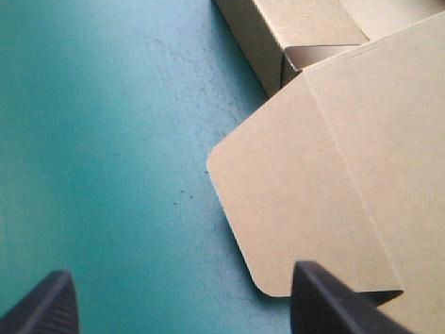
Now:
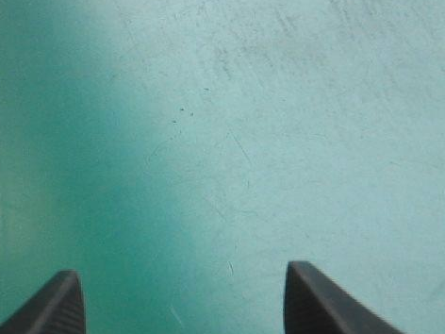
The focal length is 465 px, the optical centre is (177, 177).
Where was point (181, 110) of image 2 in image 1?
[181, 192]
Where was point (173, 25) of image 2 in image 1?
[174, 106]
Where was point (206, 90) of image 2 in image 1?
[205, 173]
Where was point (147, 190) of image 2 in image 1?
[148, 271]
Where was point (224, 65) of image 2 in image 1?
hidden
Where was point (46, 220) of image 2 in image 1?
hidden
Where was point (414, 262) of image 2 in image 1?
out of view
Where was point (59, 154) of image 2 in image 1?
[65, 231]
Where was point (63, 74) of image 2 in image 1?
[70, 149]
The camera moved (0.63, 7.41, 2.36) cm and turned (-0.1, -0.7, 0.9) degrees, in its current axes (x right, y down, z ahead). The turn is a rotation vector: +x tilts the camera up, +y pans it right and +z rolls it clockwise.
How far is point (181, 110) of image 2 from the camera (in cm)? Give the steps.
Same point in image 1: (181, 192)
Lens distortion: small
Corrected for the turn = (181, 192) rotated by (0.1, 0.7, -0.9) degrees = (187, 191)
Parallax in y = 191 − 110 = 81 px
Pixels from centre = 191 − 177 = 14 px
Depth = (focal length × move down − pixels from centre × move ahead) ÷ parallax = (465 × 7.41 − 14 × 2.36) ÷ 81 = (3445.65 − 33.04) ÷ 81 = 3412.61 ÷ 81 = 42.1 cm
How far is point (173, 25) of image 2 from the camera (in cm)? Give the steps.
Same point in image 1: (174, 106)
Lens distortion: small
Corrected for the turn = (174, 106) rotated by (0.1, 0.7, -0.9) degrees = (179, 105)
Parallax in y = 105 − 25 = 80 px
Pixels from centre = 105 − 177 = -72 px
Depth = (focal length × move down − pixels from centre × move ahead) ÷ parallax = (465 × 7.41 − (-72) × 2.36) ÷ 80 = (3445.65 − (-169.92)) ÷ 80 = 3615.57 ÷ 80 = 45.2 cm
